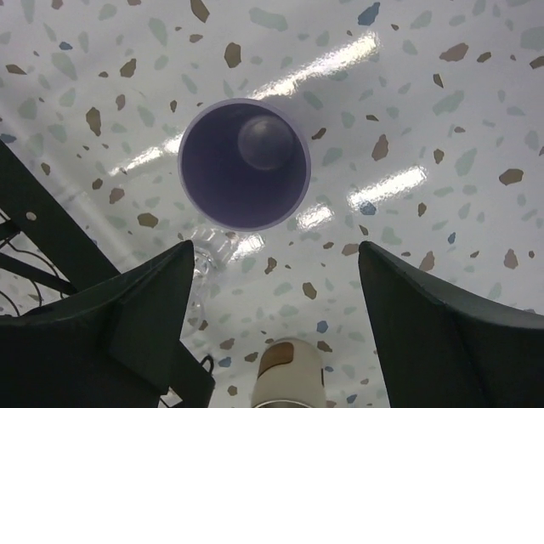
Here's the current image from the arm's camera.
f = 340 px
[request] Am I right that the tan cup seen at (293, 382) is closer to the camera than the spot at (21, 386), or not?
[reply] no
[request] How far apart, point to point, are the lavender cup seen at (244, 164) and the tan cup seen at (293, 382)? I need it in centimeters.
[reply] 19.9
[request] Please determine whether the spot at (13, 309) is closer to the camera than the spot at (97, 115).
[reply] no
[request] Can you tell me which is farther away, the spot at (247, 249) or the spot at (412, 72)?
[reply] spot at (247, 249)
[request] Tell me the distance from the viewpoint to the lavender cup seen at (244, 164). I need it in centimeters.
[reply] 29.6
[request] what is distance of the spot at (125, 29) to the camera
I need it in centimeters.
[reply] 27.2
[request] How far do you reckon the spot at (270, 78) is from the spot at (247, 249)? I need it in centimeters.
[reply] 15.9
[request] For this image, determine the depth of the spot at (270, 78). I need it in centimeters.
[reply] 27.5
